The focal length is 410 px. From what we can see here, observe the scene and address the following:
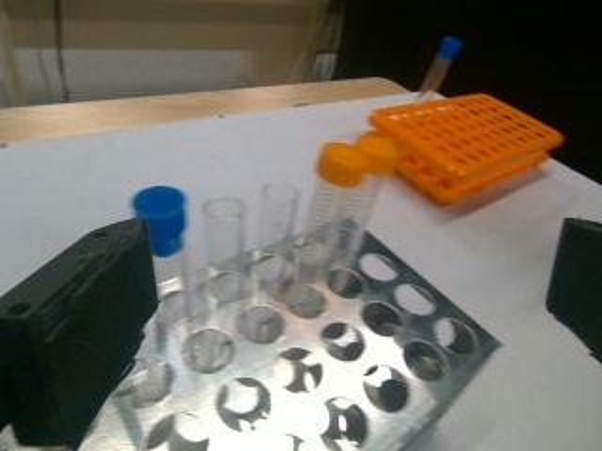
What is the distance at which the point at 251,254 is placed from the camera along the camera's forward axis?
186 millimetres

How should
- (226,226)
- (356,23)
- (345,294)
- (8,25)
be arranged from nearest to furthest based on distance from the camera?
(226,226) → (345,294) → (8,25) → (356,23)

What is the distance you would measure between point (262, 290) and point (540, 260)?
0.30 meters

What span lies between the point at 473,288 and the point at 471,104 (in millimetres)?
294

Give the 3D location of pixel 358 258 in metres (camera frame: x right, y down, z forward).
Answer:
(0.029, 0.016, 0.202)

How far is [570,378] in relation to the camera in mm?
268

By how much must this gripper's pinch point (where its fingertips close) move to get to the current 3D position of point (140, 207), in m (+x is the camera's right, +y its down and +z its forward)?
(-0.061, -0.007, 0.016)

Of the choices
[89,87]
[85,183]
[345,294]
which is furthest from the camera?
[89,87]

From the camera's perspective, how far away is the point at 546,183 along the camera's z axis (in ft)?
1.60

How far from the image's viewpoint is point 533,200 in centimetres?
44.9

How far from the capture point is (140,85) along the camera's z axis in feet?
6.43

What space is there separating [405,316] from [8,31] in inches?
61.11

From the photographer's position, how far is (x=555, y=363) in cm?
27.5

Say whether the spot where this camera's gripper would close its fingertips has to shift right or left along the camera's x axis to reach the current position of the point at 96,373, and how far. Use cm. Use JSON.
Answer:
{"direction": "left", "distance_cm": 4.7}

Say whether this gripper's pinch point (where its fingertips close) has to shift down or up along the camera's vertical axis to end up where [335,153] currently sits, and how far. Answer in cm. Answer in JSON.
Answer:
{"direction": "up", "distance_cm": 3.2}

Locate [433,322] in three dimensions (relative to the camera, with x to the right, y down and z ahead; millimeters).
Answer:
(59, 43, 180)

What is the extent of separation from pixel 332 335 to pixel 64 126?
0.37 m

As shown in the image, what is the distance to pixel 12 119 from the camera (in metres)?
0.40

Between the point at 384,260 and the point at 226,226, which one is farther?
the point at 384,260

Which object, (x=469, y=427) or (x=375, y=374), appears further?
(x=469, y=427)

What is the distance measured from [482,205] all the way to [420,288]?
26.1cm

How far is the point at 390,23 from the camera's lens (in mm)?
1404

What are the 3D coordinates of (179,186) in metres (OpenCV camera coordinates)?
(-0.099, -0.032, 0.337)

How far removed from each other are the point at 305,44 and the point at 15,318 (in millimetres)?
1959

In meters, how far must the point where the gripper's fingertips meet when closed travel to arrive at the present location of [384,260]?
0.10

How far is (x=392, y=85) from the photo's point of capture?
714mm

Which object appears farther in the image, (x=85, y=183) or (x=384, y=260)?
(x=85, y=183)
